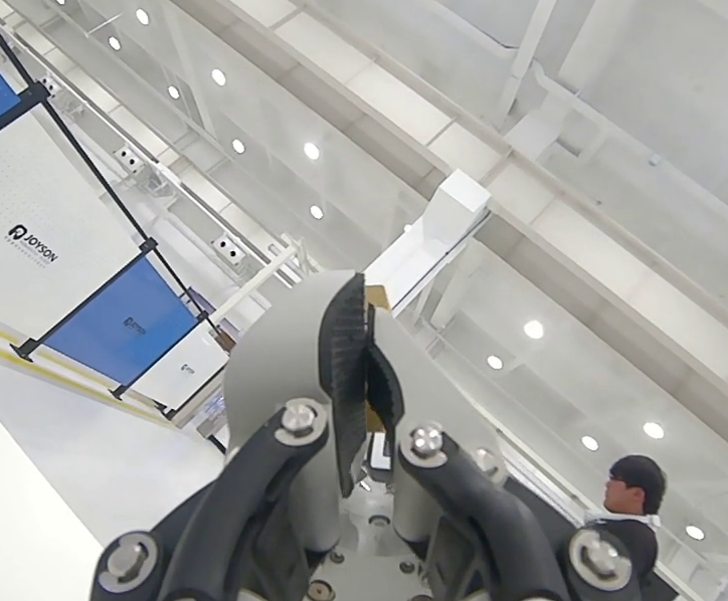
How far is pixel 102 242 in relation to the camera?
3.148m

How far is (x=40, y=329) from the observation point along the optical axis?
10.624 ft

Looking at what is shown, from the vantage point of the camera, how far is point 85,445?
9.143 feet

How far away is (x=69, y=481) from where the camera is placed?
7.422 ft
